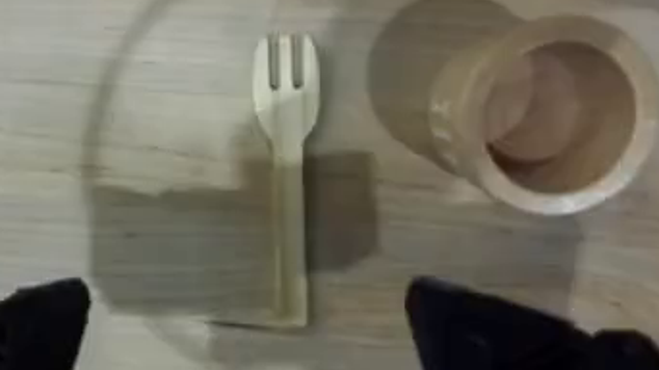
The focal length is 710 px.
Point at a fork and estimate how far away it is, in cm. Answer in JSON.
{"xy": [284, 68], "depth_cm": 26.3}
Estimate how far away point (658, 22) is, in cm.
25.0
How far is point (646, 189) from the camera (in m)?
0.263
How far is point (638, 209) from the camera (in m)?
0.265
